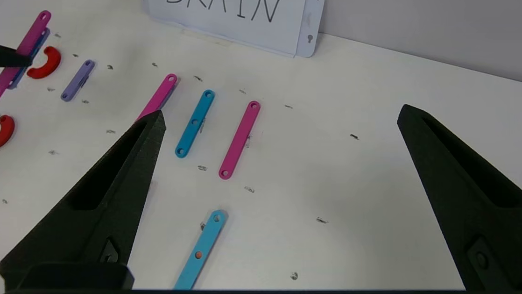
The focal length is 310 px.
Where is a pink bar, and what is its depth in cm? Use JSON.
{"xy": [236, 148], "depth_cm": 44.2}
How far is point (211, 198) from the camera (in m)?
0.422
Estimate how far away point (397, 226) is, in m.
0.378
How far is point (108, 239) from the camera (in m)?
0.086
